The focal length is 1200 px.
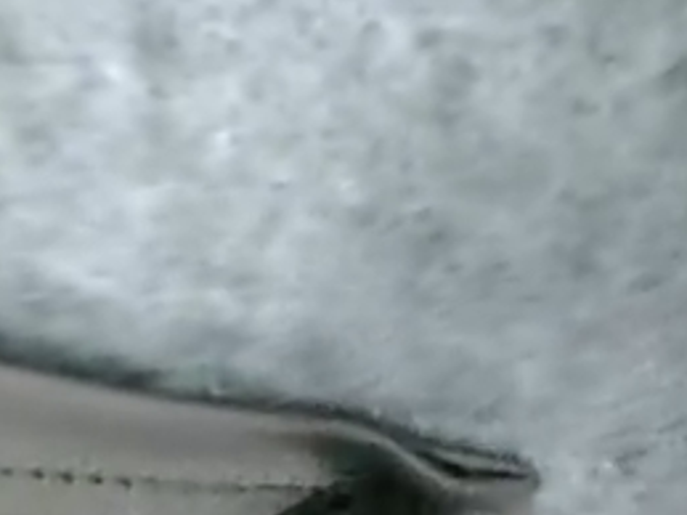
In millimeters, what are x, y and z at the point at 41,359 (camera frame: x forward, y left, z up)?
(117, 28, -10)

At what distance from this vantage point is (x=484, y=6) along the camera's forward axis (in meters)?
0.096

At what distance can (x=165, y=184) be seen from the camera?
0.106 metres

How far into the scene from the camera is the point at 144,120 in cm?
10.3

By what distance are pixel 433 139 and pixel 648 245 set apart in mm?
22

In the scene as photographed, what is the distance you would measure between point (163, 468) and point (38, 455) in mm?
12

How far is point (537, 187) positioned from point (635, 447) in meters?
0.032

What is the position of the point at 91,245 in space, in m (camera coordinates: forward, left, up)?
(0.110, 0.022, 0.001)

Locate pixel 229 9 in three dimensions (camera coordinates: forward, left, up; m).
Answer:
(0.098, 0.009, 0.019)

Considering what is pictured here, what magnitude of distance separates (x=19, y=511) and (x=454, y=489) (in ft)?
0.145

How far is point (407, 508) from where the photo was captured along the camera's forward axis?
0.401ft

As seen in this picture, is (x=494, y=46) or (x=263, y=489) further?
(x=263, y=489)

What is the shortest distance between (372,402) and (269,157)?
28 mm

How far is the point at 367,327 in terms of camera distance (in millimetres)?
113

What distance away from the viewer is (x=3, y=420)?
0.388 ft

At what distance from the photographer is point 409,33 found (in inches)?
3.83

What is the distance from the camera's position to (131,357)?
0.382 ft

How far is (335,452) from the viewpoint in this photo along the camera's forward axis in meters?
0.120
